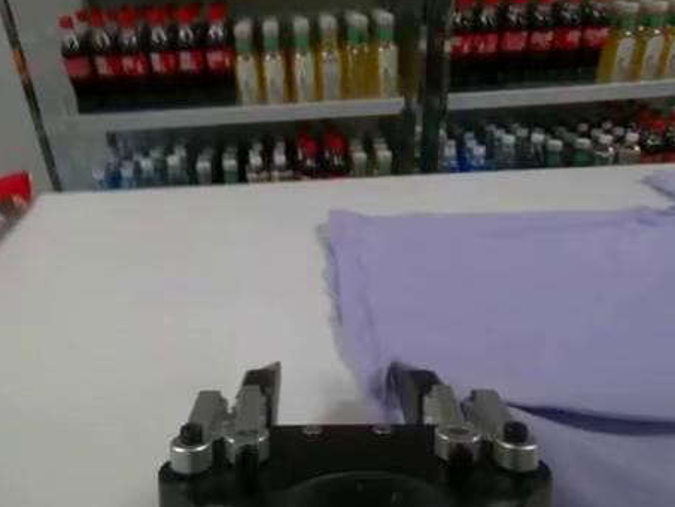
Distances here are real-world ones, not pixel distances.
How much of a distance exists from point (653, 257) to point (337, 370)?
0.291 meters

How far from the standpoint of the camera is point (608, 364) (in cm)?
30.5

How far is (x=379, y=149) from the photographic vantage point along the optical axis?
1422 millimetres

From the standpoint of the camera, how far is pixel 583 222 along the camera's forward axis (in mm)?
472

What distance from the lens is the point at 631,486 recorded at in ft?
0.769

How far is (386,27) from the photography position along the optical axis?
125.1 centimetres

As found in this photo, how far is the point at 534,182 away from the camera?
21.84 inches

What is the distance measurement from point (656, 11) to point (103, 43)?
4.578ft

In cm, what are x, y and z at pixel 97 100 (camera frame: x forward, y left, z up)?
(125.3, 63.1, 40.0)

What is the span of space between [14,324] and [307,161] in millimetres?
1065

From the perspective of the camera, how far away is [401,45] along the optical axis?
1271 millimetres

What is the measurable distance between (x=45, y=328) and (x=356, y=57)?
1.114 metres

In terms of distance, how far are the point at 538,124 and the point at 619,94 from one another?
0.258 meters

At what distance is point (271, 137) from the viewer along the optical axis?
60.18 inches

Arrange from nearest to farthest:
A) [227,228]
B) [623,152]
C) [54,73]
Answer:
1. [227,228]
2. [54,73]
3. [623,152]

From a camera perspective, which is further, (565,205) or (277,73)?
(277,73)

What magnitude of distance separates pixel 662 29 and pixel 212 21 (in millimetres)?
1152

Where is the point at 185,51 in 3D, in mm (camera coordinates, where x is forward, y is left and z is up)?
(1212, 382, 505)

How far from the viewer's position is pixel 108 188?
134.0cm

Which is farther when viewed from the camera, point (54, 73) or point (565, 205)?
point (54, 73)

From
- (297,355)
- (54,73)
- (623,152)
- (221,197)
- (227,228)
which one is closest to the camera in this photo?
(297,355)

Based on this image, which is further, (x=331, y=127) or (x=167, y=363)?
(x=331, y=127)

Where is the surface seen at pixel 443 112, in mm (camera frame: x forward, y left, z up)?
(1245, -261, 349)
